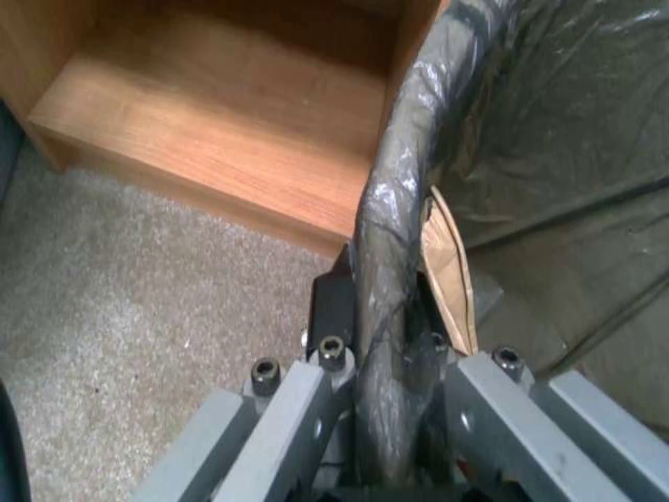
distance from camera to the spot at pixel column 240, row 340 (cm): 36.1
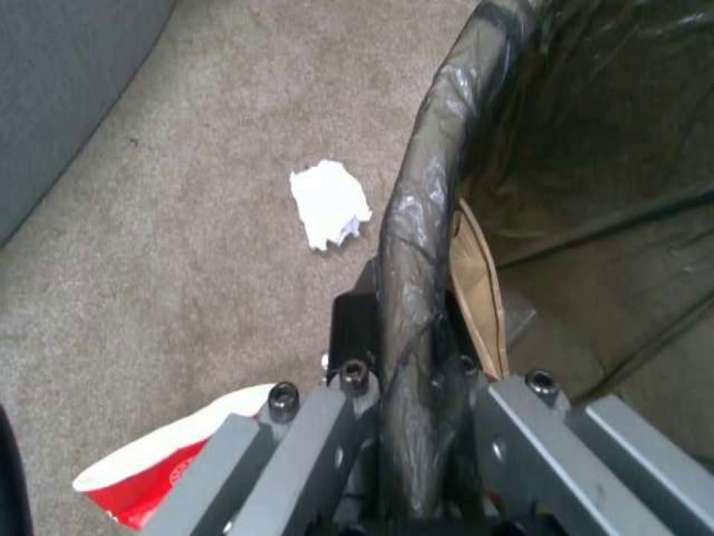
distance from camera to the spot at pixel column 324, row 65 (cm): 62.8
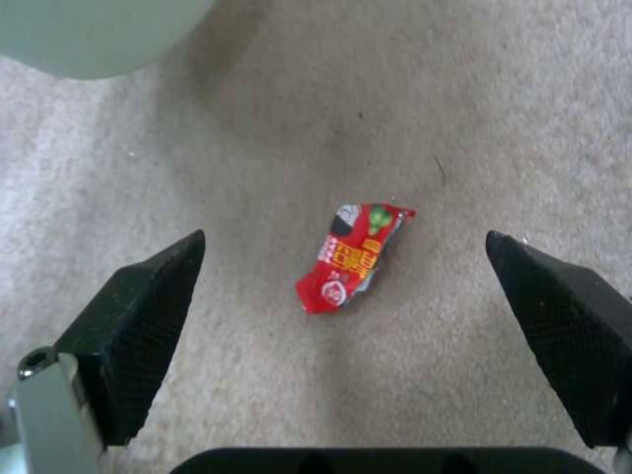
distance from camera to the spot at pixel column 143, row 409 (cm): 8.2
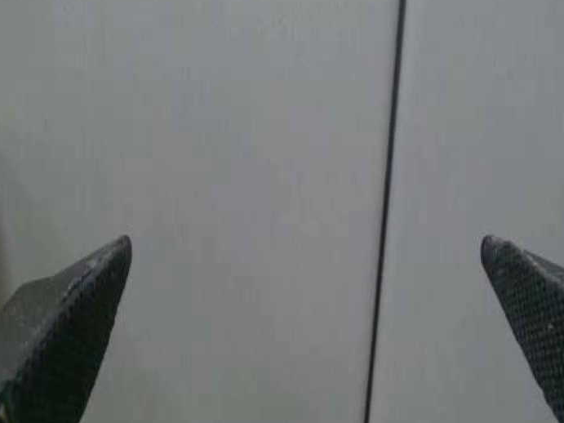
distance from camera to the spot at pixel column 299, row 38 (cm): 45.0
